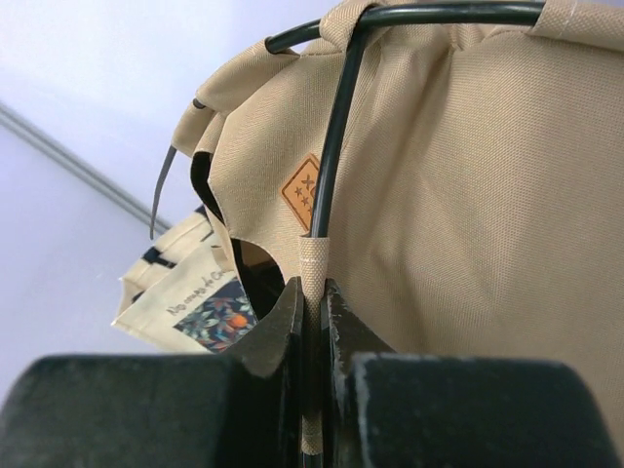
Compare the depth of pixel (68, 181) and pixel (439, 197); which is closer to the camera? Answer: pixel (439, 197)
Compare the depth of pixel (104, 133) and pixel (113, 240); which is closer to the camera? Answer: pixel (104, 133)
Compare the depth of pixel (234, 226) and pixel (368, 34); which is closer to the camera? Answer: pixel (368, 34)
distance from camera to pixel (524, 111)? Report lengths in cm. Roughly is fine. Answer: 15
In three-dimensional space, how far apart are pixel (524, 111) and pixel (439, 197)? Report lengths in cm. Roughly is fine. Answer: 5
